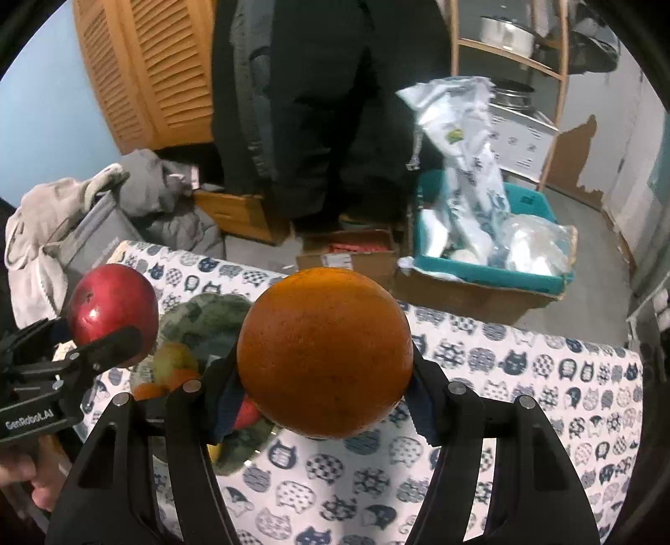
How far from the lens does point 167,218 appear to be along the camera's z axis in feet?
2.53

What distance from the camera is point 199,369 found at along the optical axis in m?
0.31

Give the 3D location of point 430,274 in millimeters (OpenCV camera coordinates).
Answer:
(184, 6, 423)

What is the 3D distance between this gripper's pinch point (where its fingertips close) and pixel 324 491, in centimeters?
20.5

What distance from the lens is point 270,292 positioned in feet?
0.31

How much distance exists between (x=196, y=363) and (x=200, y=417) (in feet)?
0.88

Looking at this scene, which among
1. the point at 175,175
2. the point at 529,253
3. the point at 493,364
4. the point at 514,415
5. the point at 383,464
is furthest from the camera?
the point at 175,175

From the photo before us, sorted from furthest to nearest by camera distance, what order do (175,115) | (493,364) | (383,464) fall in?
(175,115) > (493,364) > (383,464)

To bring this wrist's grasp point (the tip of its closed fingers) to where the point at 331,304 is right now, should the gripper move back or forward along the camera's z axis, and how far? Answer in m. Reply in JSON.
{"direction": "back", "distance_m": 0.045}

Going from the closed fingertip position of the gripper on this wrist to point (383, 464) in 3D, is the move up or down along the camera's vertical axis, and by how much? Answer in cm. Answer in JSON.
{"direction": "down", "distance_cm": 17.4}

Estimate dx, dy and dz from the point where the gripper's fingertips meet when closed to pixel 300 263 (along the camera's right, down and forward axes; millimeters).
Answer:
(-67, -58, 579)

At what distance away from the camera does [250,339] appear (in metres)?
0.09

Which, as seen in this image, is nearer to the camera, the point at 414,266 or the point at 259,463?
the point at 259,463

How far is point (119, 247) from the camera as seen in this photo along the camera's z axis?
0.47 metres

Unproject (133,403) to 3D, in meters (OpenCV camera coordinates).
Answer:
(-0.066, 0.046, 0.063)

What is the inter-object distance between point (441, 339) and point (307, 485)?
0.23m

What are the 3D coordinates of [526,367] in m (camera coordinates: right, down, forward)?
(0.271, 0.128, 0.249)

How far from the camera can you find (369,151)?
0.50 m

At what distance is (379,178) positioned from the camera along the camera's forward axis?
51.6 cm

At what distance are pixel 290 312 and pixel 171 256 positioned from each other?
0.45m

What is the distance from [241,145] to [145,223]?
1.554 ft

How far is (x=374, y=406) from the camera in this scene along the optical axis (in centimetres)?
8.0

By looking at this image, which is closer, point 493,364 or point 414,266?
point 493,364

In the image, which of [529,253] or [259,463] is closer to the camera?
[259,463]

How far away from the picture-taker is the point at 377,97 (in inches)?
15.33

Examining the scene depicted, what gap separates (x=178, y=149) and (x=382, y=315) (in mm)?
1039

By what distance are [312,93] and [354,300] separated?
399 millimetres
